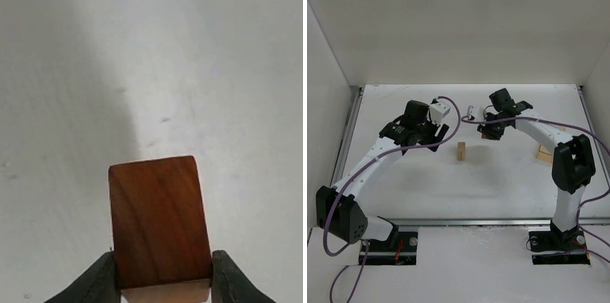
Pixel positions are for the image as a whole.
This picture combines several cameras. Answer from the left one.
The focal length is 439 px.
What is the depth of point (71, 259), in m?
0.24
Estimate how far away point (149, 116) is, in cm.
21.9
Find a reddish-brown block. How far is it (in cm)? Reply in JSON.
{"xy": [159, 218], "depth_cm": 14.4}
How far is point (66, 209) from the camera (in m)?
0.23
